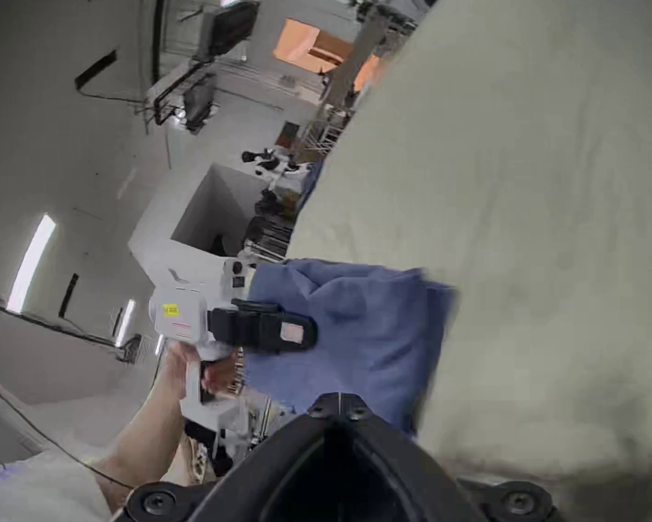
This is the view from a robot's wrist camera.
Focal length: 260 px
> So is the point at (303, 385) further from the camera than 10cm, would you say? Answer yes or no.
yes
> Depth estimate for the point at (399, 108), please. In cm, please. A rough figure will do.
about 48cm
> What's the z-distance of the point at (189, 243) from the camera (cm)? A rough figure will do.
about 518cm
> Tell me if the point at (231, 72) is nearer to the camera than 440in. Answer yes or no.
yes
